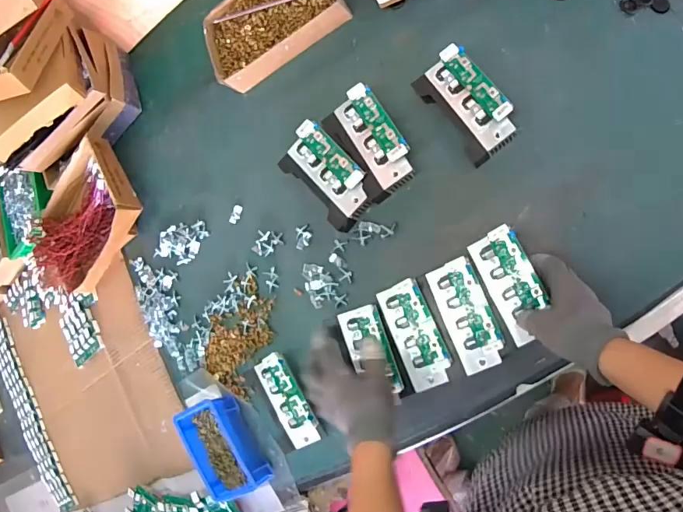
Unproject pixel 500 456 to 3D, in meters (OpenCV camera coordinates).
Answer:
(0.216, 0.288, 0.607)

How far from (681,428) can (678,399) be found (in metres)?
0.032

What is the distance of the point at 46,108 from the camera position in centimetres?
64.9

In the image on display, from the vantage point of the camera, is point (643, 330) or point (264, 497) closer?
point (643, 330)

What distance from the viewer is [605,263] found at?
48.4cm

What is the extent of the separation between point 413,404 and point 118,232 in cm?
50.2

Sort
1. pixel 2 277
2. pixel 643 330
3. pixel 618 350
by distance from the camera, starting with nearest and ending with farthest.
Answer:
pixel 618 350, pixel 643 330, pixel 2 277

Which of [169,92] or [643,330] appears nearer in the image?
[643,330]

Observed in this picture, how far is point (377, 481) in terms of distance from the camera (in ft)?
1.398

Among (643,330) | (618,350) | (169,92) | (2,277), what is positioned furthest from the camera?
(2,277)

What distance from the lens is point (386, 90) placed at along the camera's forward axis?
59.1 centimetres

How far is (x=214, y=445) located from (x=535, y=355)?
475mm

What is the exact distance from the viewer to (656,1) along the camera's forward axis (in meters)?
0.433

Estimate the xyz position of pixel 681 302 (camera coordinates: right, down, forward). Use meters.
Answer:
(0.410, 0.069, 0.477)

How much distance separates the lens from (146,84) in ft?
2.662

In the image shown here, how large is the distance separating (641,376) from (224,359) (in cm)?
54.7

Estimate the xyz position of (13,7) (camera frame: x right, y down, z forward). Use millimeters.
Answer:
(-525, -364, 545)

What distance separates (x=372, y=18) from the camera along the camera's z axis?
0.604 metres

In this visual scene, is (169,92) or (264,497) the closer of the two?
(264,497)

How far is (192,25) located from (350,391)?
672mm

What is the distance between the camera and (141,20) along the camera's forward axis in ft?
2.629

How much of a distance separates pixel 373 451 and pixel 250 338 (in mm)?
290

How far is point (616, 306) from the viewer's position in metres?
0.477
